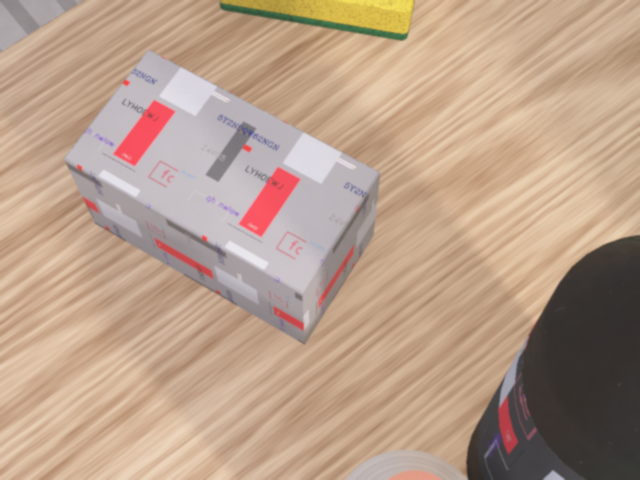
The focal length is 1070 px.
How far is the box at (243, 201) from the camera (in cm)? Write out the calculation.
Actual size: about 14.1 cm
Endpoints: (96, 116), (354, 265)
Size in pixels = sqrt((354 - 96)^2 + (265 - 116)^2) = 298 px
Depth = focal length * actual size / size in pixels = 1070 * 14.1 / 298 = 50.6 cm
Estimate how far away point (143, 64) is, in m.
0.492
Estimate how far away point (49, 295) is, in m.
0.526
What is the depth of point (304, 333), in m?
0.499
